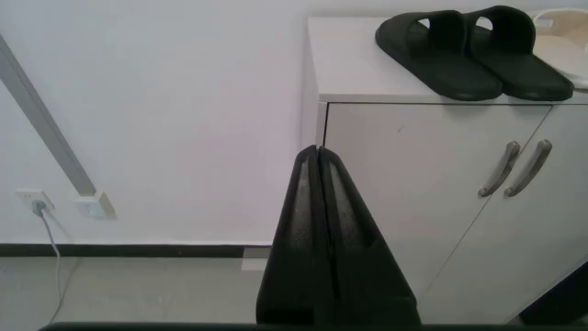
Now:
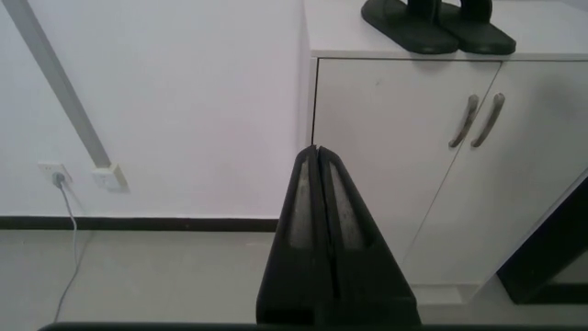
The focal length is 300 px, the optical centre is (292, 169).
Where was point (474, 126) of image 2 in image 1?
[512, 174]
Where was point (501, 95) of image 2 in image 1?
[546, 141]
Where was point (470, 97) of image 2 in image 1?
[509, 144]
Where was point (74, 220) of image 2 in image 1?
[56, 247]
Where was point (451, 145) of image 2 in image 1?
[482, 194]
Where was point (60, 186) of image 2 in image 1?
[40, 214]
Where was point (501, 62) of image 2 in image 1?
[551, 107]
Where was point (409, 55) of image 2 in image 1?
[440, 99]
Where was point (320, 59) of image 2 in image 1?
[330, 104]
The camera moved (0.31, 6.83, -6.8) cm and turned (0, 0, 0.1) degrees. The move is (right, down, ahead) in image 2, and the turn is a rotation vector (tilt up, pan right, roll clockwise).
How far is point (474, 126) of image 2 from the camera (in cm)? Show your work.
In image 1: (512, 174)
Lens distortion: small
Corrected for the turn = (512, 174) rotated by (0, 0, -0.1) degrees = (512, 174)
Parallax in y = 174 - 126 = 48 px
Pixels from centre = 174 - 169 = 5 px
Depth = (focal length * move down - pixels from centre * move ahead) / parallax = (300 * 6.83 - 5 * (-6.8)) / 48 = (2049 - (-34)) / 48 = 2083 / 48 = 43.4 cm
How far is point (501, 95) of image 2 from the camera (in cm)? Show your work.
In image 1: (546, 141)
Lens distortion: small
Corrected for the turn = (546, 141) rotated by (0, 0, -0.1) degrees = (546, 141)
Parallax in y = 141 - 95 = 46 px
Pixels from centre = 141 - 169 = -28 px
Depth = (focal length * move down - pixels from centre * move ahead) / parallax = (300 * 6.83 - (-28) * (-6.8)) / 46 = (2049 - 190.4) / 46 = 1858.6 / 46 = 40.4 cm
